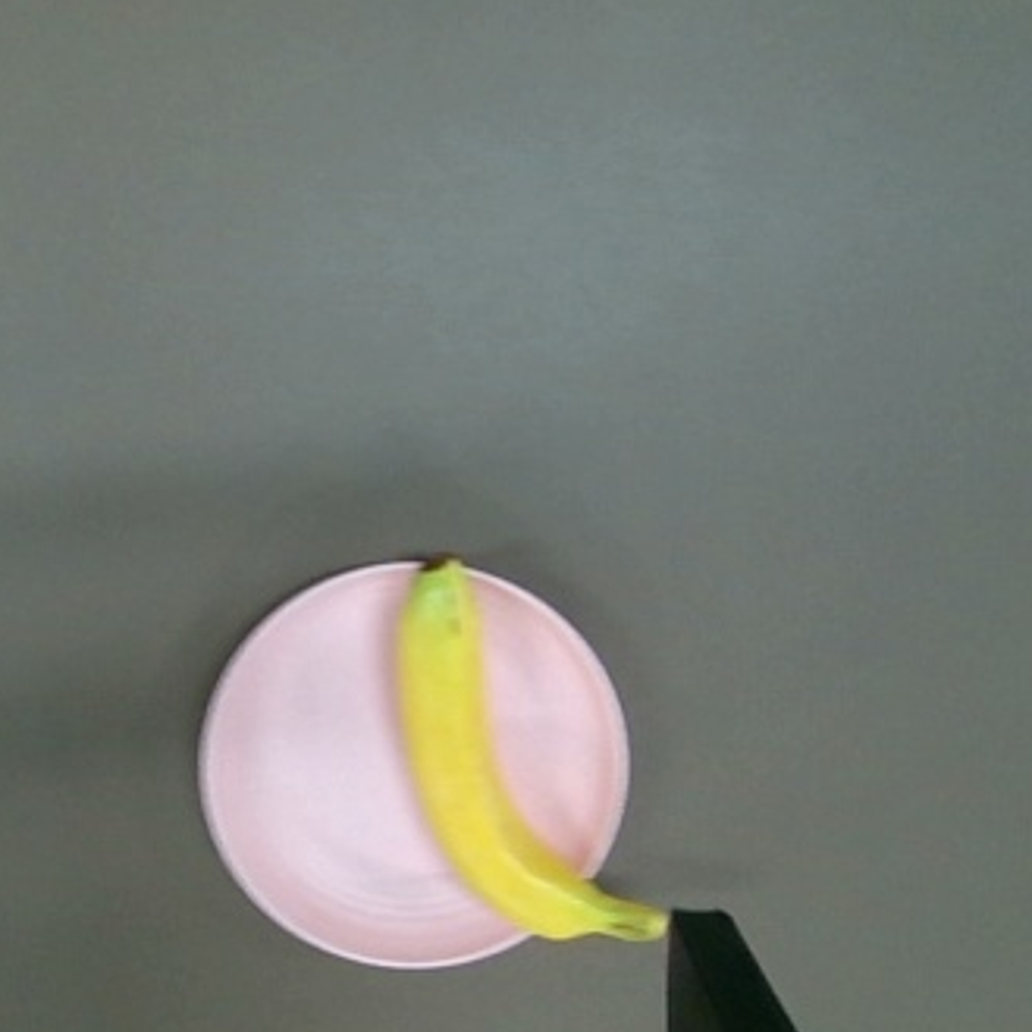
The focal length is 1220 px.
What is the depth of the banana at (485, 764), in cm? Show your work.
Physical size ≈ 17.6 cm
Endpoints: (399, 614), (583, 935)
Size in the image = sqrt((583 - 399)^2 + (935 - 614)^2) = 370 px
Depth = focal length * physical size / size in the image = 1220 * 17.6 / 370 = 58.0 cm
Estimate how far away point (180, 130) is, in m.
0.553
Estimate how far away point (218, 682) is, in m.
0.586
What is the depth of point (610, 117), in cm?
55.4
